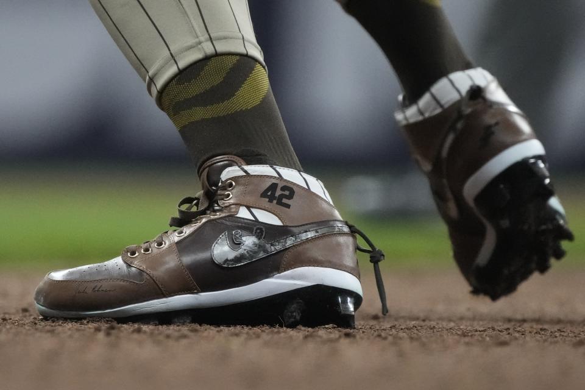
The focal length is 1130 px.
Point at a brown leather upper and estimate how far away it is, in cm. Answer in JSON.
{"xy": [198, 261], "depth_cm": 105.1}
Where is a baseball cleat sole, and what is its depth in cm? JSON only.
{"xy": [251, 303], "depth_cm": 105.2}
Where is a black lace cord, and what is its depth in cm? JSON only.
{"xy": [375, 261], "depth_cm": 112.4}
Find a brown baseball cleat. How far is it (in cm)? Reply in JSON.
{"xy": [227, 258], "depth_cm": 105.0}
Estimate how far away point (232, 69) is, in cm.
108.9
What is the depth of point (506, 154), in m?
1.039
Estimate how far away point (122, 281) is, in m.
1.057
